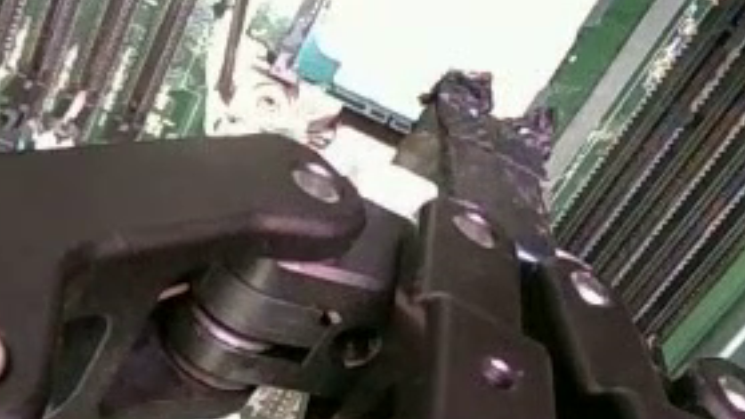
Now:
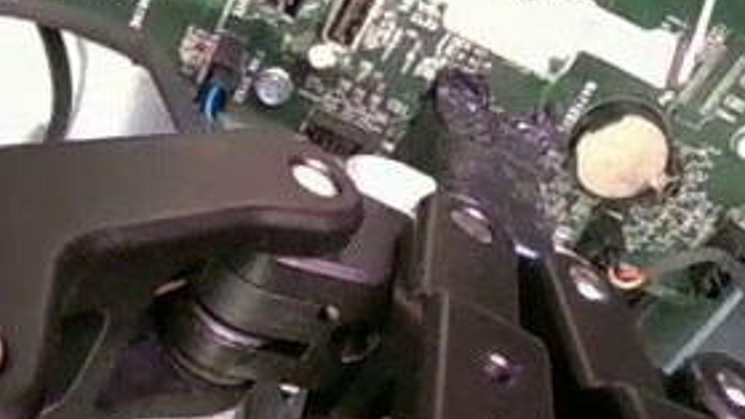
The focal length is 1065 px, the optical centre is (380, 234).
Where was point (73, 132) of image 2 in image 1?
out of view
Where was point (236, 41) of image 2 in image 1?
hidden
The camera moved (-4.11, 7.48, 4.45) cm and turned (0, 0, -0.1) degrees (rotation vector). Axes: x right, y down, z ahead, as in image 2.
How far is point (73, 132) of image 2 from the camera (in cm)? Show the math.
Same point in image 1: out of view, so can't triangulate
Estimated depth ≈ 24.7 cm
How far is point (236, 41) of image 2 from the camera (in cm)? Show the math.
Same point in image 1: hidden, so can't triangulate
Estimated depth ≈ 21.5 cm
